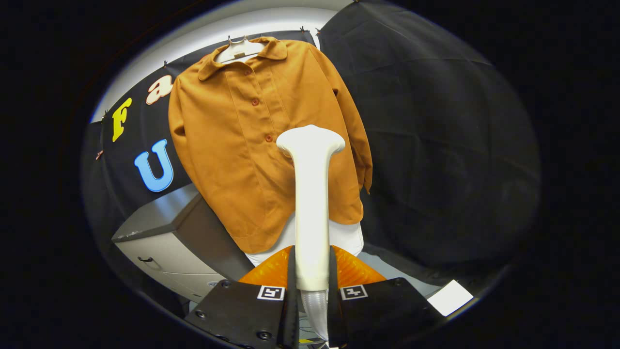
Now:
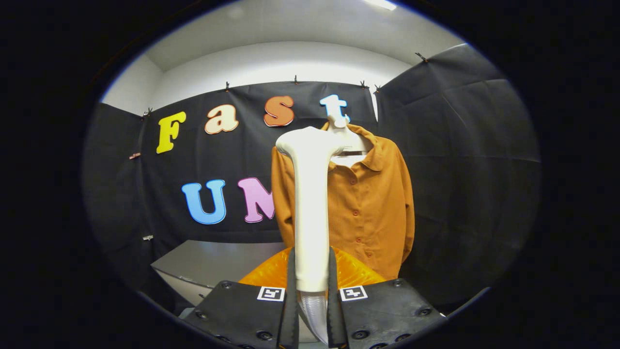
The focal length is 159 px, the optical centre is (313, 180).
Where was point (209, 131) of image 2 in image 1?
[149, 102]
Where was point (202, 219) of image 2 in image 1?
[155, 187]
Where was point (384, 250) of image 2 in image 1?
hidden
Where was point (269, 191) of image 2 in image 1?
hidden
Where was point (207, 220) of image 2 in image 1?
[159, 187]
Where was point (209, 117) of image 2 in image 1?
[149, 91]
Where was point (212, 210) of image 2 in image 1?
[161, 174]
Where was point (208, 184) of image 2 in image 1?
[153, 148]
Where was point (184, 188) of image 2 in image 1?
[136, 161]
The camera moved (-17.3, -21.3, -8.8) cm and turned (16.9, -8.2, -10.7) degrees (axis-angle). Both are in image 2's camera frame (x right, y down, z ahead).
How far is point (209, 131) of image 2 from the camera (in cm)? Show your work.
In image 1: (149, 102)
Lens distortion: too large to triangulate
Estimated depth ≈ 80.3 cm
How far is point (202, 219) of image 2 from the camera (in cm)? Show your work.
In image 1: (155, 187)
Lens distortion: too large to triangulate
Estimated depth ≈ 79.6 cm
